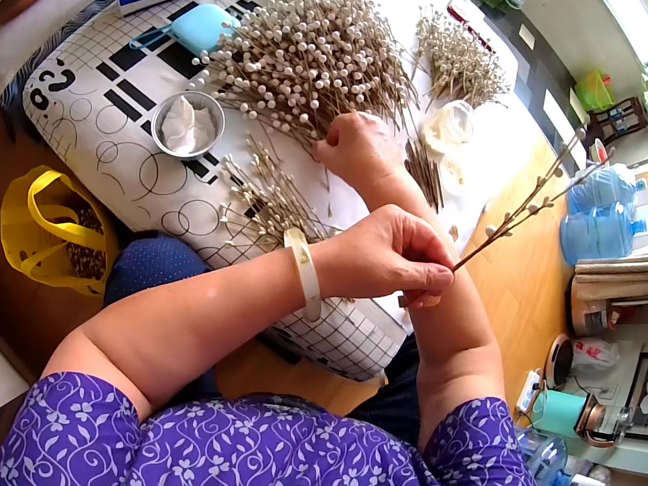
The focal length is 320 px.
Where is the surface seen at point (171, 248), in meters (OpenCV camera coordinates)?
(-0.149, 0.006, 0.290)

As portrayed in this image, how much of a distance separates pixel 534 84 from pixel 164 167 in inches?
80.68

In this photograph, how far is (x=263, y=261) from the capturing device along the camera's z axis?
9.42 inches

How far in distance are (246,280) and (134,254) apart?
0.422 feet

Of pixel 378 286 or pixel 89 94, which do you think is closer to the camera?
pixel 378 286

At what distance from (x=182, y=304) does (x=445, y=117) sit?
0.41 m

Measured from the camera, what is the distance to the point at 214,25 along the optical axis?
353 millimetres

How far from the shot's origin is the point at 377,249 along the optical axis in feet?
0.76

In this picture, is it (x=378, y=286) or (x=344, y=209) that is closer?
(x=378, y=286)

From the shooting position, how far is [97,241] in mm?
366

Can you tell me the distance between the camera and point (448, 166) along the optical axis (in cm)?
47.7

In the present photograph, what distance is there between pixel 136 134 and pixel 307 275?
272 mm

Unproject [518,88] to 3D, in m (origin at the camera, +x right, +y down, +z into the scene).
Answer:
(1.097, -0.824, 1.372)

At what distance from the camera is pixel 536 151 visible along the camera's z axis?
1.24m

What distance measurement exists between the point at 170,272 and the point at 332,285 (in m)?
0.15

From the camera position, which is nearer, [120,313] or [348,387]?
[120,313]

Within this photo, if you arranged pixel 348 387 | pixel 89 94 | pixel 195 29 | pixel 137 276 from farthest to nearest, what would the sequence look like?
pixel 348 387
pixel 195 29
pixel 89 94
pixel 137 276

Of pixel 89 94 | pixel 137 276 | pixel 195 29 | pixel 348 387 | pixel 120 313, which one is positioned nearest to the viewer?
pixel 120 313

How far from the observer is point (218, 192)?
34.7 centimetres

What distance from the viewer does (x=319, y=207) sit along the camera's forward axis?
0.40 metres

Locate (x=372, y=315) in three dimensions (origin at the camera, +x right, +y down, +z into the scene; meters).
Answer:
(0.063, 0.093, 0.407)

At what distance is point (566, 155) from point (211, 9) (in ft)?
6.56

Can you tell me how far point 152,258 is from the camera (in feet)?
0.88
